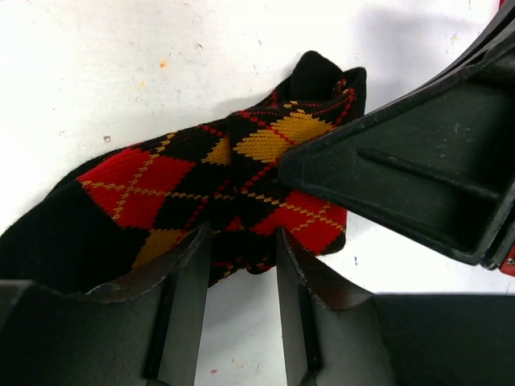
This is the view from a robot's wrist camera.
Q: Sideways adjustment for the red-orange argyle sock?
A: Something like 1.9 in left.
